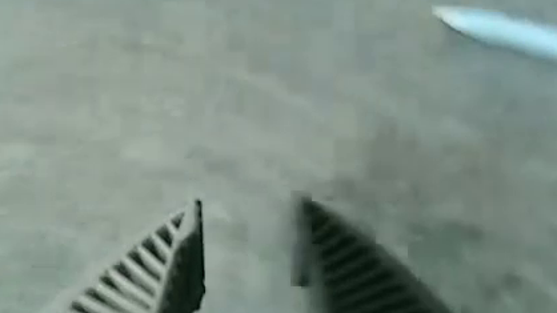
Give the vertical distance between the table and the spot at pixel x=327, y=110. Approximately 0 mm.
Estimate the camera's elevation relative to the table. Approximately 205 mm.
